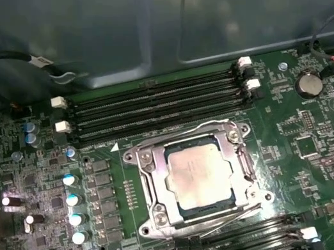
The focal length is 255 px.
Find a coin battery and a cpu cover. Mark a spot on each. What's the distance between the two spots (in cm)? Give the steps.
Coin battery: pixel (308, 82), depth ~ 21.0 cm
Cpu cover: pixel (154, 186), depth ~ 18.5 cm
Gap across the image ~ 15.2 cm
Depth gap = 21.0 - 18.5 = 2.5 cm
Distance = sqrt(gap across the image**2 + depth gap**2) = sqrt(15.2**2 + 2.5**2) = 15.4 cm
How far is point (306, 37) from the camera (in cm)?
21.9
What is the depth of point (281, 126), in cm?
20.6
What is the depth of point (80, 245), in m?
0.18
